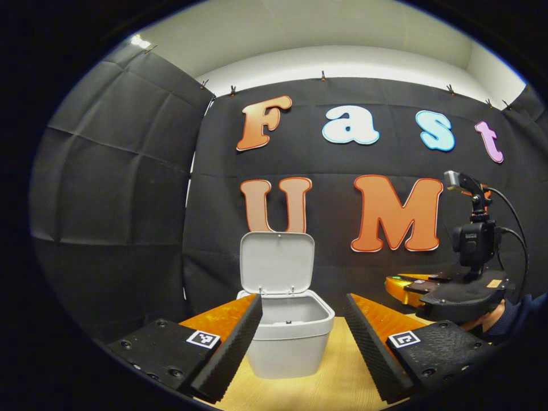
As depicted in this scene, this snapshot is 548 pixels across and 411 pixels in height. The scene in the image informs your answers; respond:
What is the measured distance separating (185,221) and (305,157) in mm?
705

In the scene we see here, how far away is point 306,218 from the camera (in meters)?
0.740

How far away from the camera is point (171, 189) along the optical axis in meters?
0.821

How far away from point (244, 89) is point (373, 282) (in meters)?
1.485

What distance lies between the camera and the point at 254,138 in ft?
2.961

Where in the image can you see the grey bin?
[289,349]

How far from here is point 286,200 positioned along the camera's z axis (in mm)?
796

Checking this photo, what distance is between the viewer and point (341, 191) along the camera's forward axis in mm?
691

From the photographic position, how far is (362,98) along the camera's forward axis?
2.304 feet

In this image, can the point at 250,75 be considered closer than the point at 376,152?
No

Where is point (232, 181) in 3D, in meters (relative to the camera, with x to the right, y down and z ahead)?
(-0.215, -0.137, 0.916)

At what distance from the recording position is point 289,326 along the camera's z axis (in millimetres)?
298

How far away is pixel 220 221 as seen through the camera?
35.22 inches

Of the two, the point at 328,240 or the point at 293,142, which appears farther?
the point at 293,142

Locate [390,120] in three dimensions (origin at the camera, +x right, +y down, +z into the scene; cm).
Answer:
(52.4, -45.9, 63.4)

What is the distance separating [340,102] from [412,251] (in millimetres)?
875

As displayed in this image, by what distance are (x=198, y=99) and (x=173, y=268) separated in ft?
3.714

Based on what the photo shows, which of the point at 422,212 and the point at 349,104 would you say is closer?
the point at 422,212
